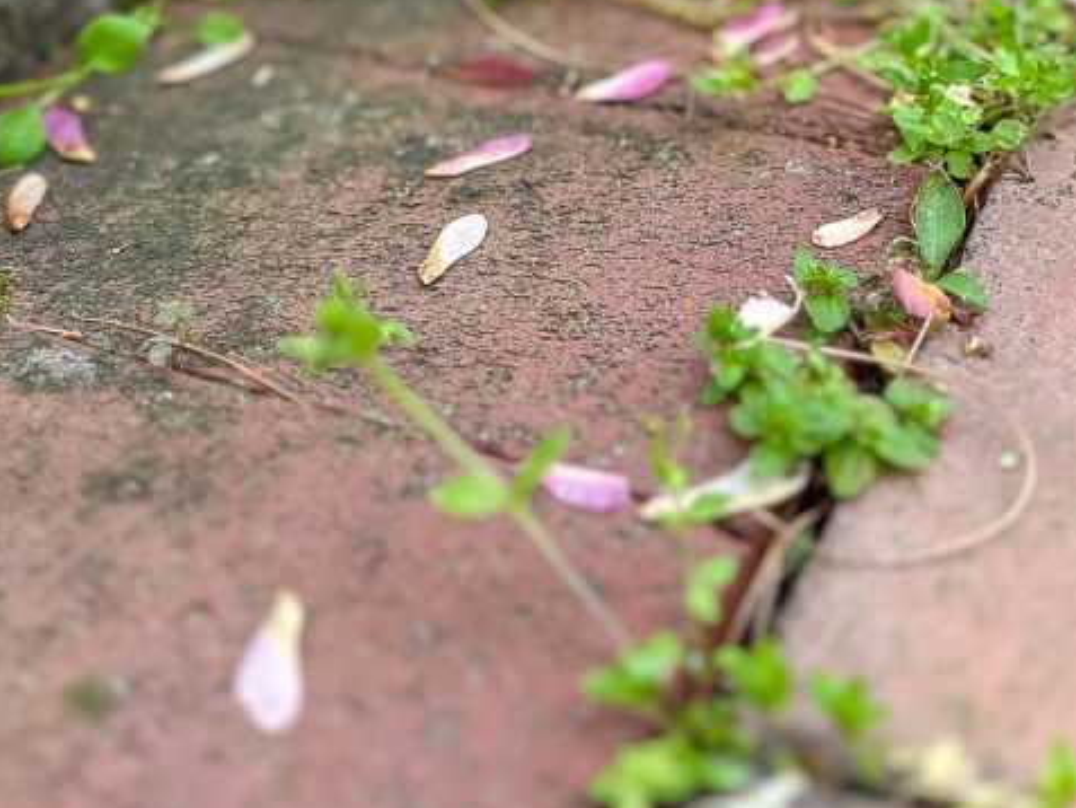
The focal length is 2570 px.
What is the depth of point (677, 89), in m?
0.43
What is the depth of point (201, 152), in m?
0.41
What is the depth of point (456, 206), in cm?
39.7
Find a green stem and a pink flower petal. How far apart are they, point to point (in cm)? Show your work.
Green stem: at (515, 513), depth ≈ 32.7 cm
Pink flower petal: at (274, 669), depth ≈ 32.3 cm
Difference in the image plane ≈ 3.6 cm
Depth difference = 32.7 - 32.3 = 0.4 cm
Straight-line distance = sqrt(difference in the image plane^2 + depth difference^2) = sqrt(3.6^2 + 0.4^2) = 3.6 cm
